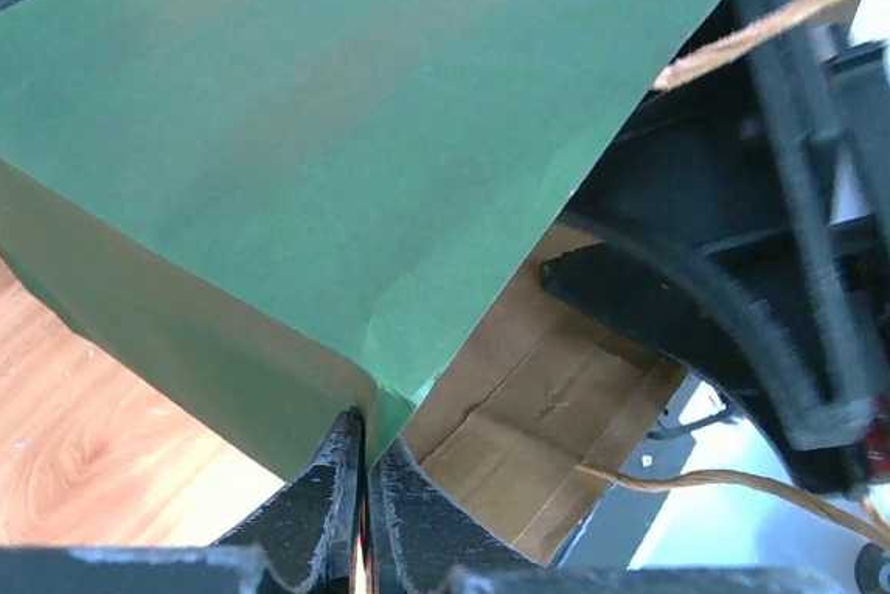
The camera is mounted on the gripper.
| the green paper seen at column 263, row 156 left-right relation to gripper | left |
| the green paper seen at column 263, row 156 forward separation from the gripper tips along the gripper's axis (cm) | 5 |
